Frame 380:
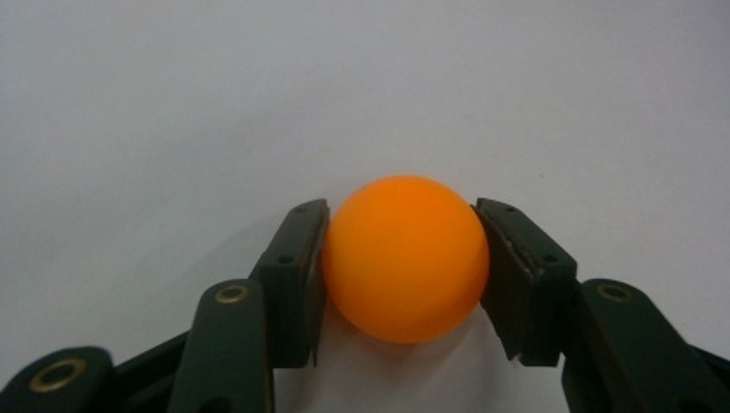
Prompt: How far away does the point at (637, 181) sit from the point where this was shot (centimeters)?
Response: 14.6

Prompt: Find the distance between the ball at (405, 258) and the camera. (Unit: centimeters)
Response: 6.8

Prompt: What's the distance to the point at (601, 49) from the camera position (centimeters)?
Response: 18.7

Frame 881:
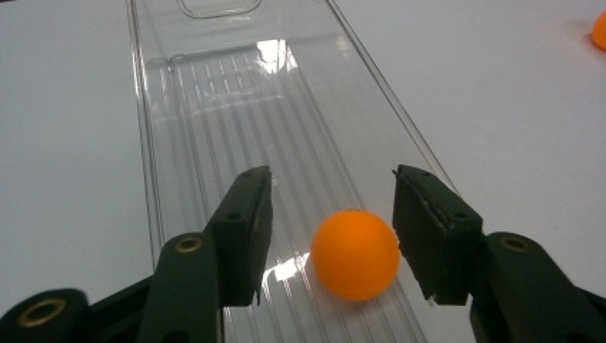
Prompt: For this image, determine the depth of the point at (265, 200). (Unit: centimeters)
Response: 8.3

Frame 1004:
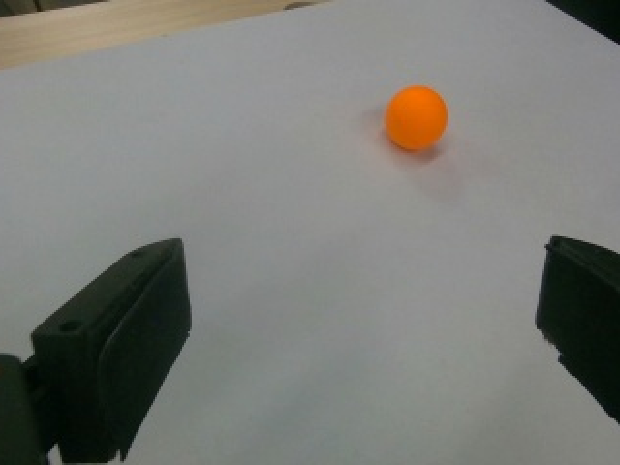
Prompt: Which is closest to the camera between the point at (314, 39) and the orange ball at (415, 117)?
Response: orange ball at (415, 117)

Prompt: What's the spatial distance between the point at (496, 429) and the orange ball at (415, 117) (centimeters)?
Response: 17.5

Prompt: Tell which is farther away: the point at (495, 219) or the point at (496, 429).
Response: point at (495, 219)

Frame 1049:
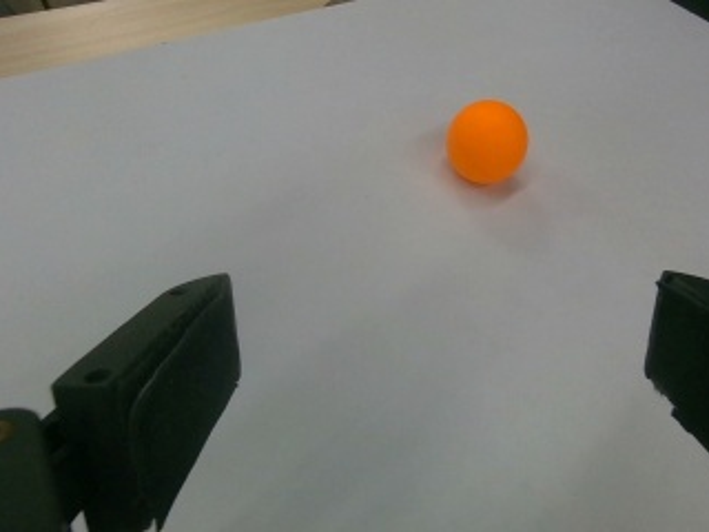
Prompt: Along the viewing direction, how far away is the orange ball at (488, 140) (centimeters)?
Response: 21.8

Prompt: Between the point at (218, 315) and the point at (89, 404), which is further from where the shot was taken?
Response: point at (218, 315)

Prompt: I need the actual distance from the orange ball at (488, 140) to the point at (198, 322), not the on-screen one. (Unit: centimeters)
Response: 17.5

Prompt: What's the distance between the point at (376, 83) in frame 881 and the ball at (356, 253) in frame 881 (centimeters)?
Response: 14.9

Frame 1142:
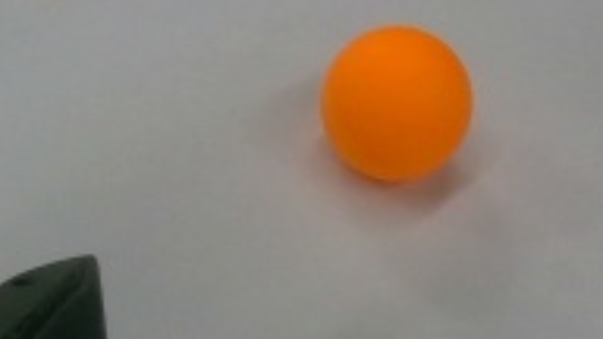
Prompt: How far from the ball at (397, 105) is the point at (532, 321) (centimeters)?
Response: 6.3

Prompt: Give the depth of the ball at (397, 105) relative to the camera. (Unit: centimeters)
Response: 16.8

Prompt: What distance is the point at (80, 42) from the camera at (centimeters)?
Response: 22.0

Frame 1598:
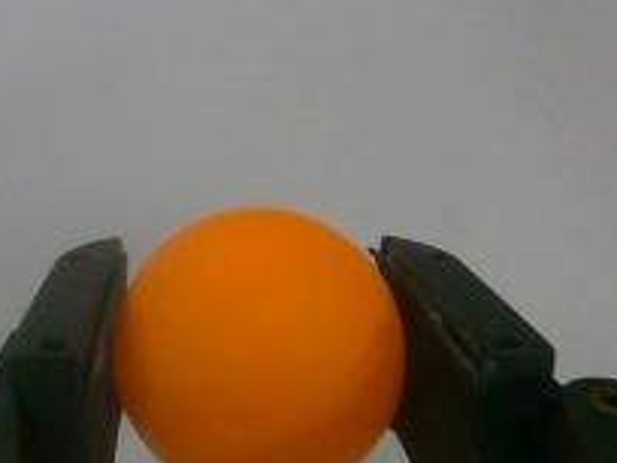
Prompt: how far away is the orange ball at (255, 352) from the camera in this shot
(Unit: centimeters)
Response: 6.6

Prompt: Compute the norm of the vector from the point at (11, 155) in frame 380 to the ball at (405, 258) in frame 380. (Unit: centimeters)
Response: 12.8

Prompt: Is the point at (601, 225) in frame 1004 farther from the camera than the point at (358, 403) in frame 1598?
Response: Yes.

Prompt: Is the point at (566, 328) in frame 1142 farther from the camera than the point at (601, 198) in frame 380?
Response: Yes.

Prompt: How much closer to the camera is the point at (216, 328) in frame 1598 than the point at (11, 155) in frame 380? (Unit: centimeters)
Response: 4.8

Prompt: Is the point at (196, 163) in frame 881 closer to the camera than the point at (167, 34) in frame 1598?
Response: Yes.

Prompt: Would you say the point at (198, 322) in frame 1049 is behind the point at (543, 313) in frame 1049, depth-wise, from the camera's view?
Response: No.

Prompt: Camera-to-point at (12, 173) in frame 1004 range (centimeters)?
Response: 22.7

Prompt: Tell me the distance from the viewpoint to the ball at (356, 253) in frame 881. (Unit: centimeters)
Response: 13.4

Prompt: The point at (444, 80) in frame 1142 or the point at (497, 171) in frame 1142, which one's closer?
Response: point at (444, 80) in frame 1142

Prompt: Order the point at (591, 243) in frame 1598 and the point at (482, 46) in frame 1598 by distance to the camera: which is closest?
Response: point at (591, 243) in frame 1598

